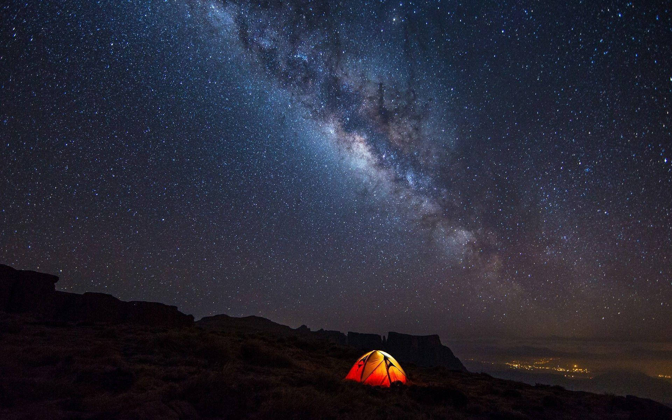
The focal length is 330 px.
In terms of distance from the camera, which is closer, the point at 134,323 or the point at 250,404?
the point at 250,404

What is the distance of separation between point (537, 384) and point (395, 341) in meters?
57.7

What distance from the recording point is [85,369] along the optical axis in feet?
29.6

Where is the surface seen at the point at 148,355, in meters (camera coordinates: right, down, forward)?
(-7.67, 5.96, 13.44)

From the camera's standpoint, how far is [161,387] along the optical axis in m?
8.41

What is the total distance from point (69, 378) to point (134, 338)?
10.9 metres

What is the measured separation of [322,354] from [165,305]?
76.5 feet

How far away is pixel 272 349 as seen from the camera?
19.5 metres

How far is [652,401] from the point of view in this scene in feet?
44.0

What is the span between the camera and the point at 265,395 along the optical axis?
27.1 feet

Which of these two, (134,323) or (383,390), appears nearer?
(383,390)

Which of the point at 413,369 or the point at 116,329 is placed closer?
the point at 116,329

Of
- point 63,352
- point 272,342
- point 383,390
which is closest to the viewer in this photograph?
point 63,352

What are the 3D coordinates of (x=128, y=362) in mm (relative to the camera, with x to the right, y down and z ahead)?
(-7545, 5536, 11945)

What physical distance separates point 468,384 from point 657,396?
60.4 metres

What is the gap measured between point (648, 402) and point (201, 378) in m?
17.0

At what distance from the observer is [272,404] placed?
24.2 feet

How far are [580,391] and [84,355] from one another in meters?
25.3

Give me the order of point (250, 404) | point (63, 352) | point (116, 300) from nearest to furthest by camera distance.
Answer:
point (250, 404), point (63, 352), point (116, 300)

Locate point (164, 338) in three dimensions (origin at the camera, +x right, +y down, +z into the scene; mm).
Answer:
(-8279, 6203, 15859)

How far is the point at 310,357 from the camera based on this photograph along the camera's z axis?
2317 cm

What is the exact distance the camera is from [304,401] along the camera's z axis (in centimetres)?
768

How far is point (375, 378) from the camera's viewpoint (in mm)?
15070
